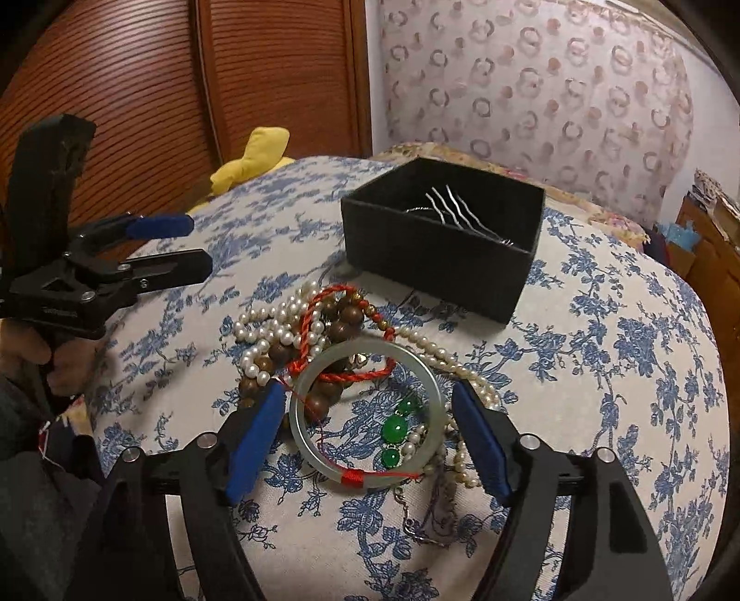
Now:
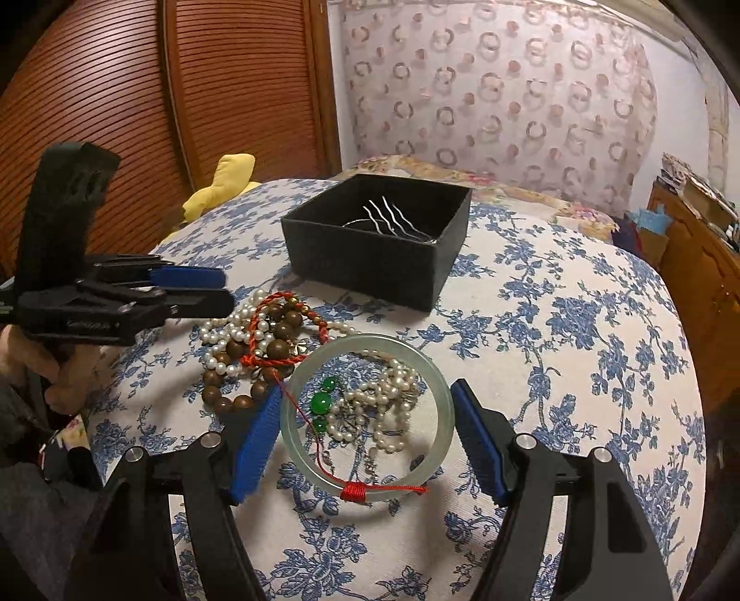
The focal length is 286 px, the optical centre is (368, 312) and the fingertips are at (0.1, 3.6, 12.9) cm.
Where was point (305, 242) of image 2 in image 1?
[367, 227]
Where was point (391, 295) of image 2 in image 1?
[466, 300]
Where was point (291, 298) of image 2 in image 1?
[354, 295]
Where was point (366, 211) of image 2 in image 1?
[429, 200]
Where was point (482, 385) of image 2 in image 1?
[559, 412]
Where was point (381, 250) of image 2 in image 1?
[456, 246]
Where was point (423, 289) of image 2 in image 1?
[502, 297]
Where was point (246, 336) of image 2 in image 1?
[297, 340]
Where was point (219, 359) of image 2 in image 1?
[261, 366]
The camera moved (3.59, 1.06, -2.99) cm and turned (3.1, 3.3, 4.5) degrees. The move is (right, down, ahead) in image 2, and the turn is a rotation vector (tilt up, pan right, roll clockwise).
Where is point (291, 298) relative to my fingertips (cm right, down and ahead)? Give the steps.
In image 1: (354, 295)
Lens distortion: small
Without the rotation = (354, 295) rotated by (-3.1, -3.3, -4.5) degrees = (337, 312)
Disparity in x = 337 − 291 = 46 px
Pixels from centre = 337 − 368 = -31 px
Depth = (focal length × move right − pixels from centre × move ahead) / disparity = (286 × 3.59 − (-31) × (-2.99)) / 46 = (1026.74 − 92.69) / 46 = 934.05 / 46 = 20.3 cm
Right of the camera = (x − centre x) × depth / focal length = (291 − 368) × 20.3 / 286 = -5.5 cm
Down from the camera = (y − centre y) × depth / focal length = (298 − 312) × 20.3 / 286 = -1.0 cm
Offset = (right, down, depth) − fingertips = (-5.5, -1.0, 20.3) − (0.1, 3.6, 12.9) = (-5.6, -4.6, 7.4) cm
Is that point where the fingertips would close? no
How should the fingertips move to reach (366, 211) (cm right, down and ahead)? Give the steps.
In image 1: (429, 200)
Lens distortion: small
Without the rotation = (429, 200) rotated by (-3.1, -3.3, -4.5) degrees = (403, 215)
Disparity in x = 403 − 366 = 37 px
Pixels from centre = 403 − 368 = 35 px
Depth = (focal length × move right − pixels from centre × move ahead) / disparity = (286 × 3.59 − 35 × (-2.99)) / 37 = (1026.74 − (-104.65)) / 37 = 1131.39 / 37 = 30.6 cm
Right of the camera ≈ -0.2 cm
Down from the camera ≈ -11.2 cm
Offset = (right, down, depth) − fingertips = (-0.2, -11.2, 30.6) − (0.1, 3.6, 12.9) = (-0.3, -14.8, 17.7) cm
Is that point where the fingertips would close? no
